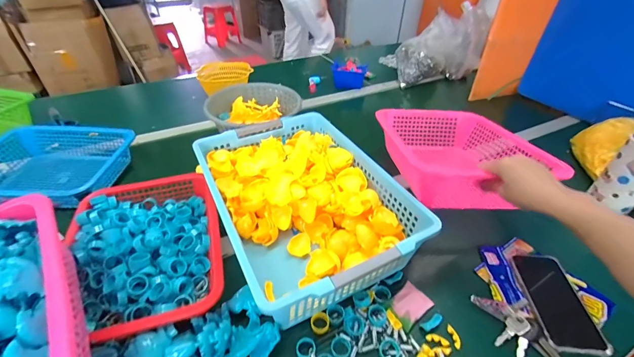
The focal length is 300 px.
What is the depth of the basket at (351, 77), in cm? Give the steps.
Edge pixels: (332, 71), (366, 71)
Actual size: about 12.6 cm
Size in the image = 366 - 332 = 34 px
Depth = focal length * actual size / size in the image = 300 * 12.6 / 34 = 111.2 cm
